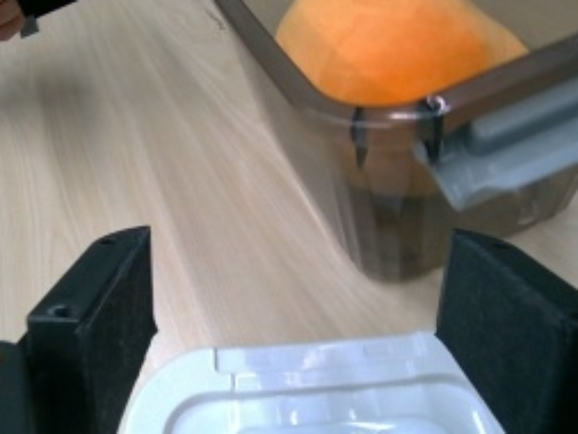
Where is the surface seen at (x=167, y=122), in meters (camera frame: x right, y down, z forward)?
(-0.097, -0.076, 0.393)

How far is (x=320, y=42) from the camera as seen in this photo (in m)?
0.24

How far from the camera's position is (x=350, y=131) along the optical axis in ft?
0.53

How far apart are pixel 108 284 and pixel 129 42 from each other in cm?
46.9

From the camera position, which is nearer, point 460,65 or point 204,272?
point 460,65

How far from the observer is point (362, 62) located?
0.738ft

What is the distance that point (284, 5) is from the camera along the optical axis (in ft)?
1.09

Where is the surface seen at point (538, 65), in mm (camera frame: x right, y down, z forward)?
(78, -48, 163)

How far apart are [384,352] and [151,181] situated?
0.21m

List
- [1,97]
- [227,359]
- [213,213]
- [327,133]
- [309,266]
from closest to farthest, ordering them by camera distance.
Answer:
[327,133], [227,359], [309,266], [213,213], [1,97]

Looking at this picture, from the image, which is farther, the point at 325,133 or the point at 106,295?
the point at 325,133

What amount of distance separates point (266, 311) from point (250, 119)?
0.544 ft

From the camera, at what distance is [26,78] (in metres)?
0.48

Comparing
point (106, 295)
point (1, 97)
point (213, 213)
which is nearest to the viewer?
point (106, 295)

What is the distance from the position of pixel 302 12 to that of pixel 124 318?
0.734ft

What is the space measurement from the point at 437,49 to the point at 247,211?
149 mm

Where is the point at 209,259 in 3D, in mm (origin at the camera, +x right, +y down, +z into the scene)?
(-49, 26, 298)

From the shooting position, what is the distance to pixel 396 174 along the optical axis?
0.19 meters

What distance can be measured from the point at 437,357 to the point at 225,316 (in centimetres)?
11.1

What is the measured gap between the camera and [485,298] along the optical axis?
0.09 meters

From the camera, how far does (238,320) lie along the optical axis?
26.8 cm

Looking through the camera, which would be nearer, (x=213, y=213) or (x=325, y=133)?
(x=325, y=133)

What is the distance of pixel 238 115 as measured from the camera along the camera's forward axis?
38.2cm
